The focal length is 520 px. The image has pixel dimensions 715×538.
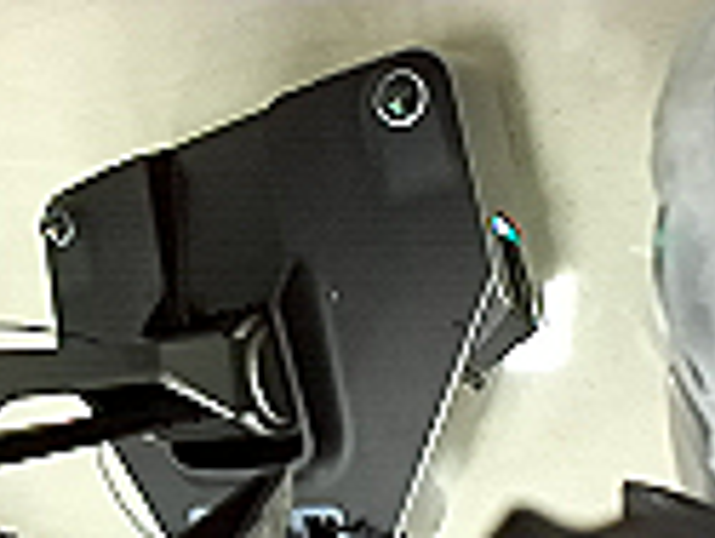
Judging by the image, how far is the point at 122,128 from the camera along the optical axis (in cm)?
105.6

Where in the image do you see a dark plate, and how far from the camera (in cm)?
[323,260], 56.1 cm

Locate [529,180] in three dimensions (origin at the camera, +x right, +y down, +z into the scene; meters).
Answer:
(0.246, -0.127, 0.731)

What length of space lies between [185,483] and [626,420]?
23.57 inches

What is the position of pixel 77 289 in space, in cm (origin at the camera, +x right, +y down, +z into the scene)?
(-39.5, 2.8, 74.5)

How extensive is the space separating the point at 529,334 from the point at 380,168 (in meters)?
0.238

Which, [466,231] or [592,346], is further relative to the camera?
[592,346]

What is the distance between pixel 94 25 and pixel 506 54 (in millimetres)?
827

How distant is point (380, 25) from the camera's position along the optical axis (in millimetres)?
805

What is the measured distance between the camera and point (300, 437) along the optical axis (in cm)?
56.5

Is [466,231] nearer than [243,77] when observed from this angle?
Yes

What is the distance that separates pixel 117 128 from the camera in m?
1.063

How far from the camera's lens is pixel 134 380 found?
0.489 metres

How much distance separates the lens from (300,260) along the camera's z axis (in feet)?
1.882

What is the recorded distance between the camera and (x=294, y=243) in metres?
0.576

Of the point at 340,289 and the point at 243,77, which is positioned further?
the point at 243,77

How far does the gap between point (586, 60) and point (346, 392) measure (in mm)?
543

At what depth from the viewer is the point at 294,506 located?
1.816 feet
